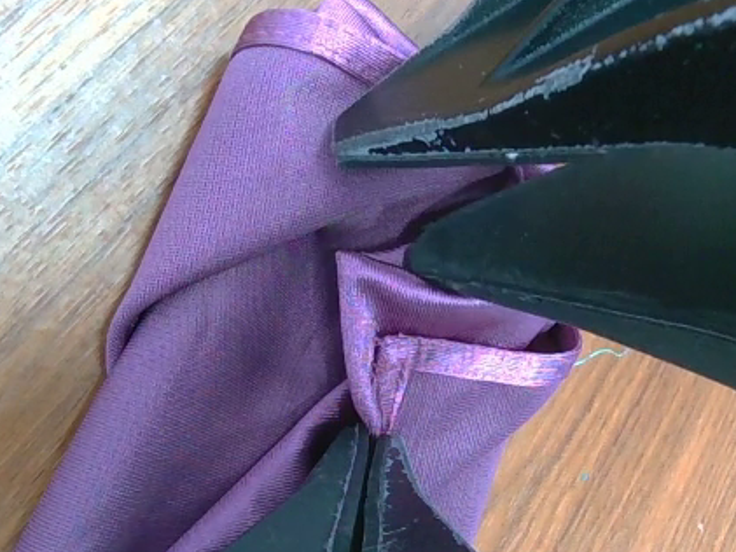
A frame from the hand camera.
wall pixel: Wall not found
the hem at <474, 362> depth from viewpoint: 14.7 cm
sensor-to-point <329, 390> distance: 14.7 cm
